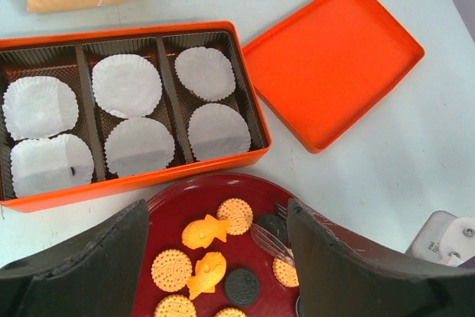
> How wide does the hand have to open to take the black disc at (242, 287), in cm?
4.5 cm
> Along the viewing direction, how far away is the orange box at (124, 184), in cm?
34.5 cm
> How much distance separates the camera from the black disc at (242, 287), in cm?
37.1 cm
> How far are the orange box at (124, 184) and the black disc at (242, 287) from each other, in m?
0.188 m
